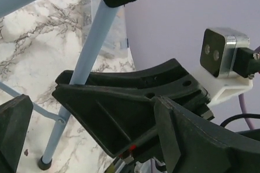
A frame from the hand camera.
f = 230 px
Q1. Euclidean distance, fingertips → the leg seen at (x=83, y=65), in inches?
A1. 1.8in

